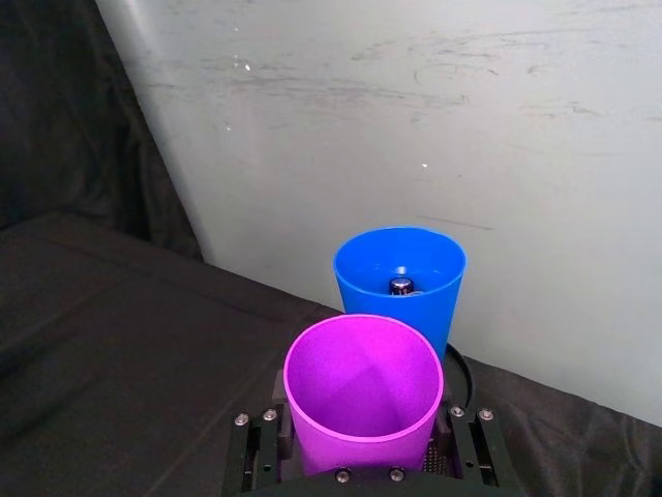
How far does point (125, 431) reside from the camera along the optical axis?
1.109ft

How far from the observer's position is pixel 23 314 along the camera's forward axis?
1.610 feet

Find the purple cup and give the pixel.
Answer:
(363, 389)

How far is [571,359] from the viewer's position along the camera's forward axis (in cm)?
66.7

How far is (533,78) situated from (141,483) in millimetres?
567

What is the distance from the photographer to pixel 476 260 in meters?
0.662

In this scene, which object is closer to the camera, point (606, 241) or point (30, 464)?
point (30, 464)

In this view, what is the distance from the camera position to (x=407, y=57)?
547mm

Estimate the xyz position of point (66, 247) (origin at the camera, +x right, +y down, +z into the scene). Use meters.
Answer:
(-0.403, -0.002, 0.618)

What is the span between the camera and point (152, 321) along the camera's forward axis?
451 millimetres

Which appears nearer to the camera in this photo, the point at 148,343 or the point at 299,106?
the point at 148,343

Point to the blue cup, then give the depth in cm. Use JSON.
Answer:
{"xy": [400, 285], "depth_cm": 18.8}

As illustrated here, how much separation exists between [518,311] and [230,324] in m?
0.481

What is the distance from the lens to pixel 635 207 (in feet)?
1.624

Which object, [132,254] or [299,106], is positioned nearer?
[132,254]

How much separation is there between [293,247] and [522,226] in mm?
480

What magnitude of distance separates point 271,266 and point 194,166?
0.959ft

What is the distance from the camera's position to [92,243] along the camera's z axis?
61.6 centimetres

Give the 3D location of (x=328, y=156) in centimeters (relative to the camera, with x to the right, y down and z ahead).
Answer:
(-0.4, -16.1, 71.1)
